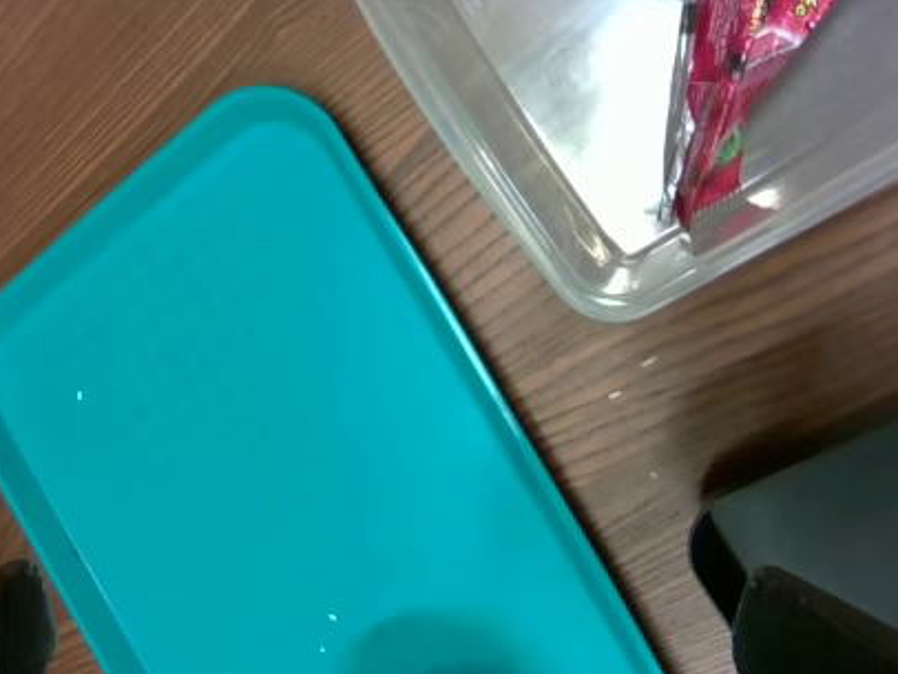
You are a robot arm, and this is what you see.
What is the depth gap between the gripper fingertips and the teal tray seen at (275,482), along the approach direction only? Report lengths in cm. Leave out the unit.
24.7

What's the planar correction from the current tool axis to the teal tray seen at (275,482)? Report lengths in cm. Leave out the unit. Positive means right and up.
-6.3, -15.9

